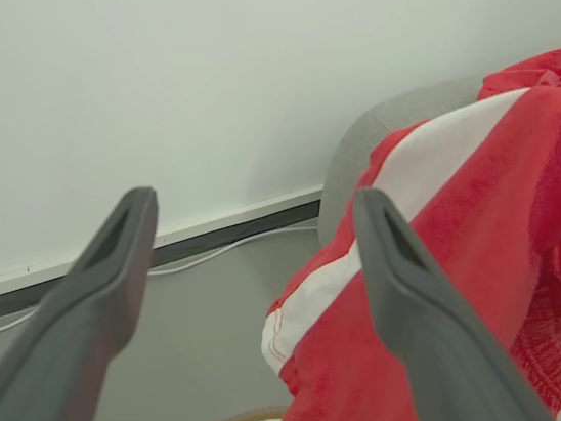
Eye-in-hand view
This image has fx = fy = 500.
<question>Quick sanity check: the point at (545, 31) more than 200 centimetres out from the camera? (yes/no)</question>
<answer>No.</answer>
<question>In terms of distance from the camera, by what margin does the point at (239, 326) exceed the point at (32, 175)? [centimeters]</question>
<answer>11.8 centimetres.</answer>
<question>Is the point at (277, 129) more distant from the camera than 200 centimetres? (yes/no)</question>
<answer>No.</answer>
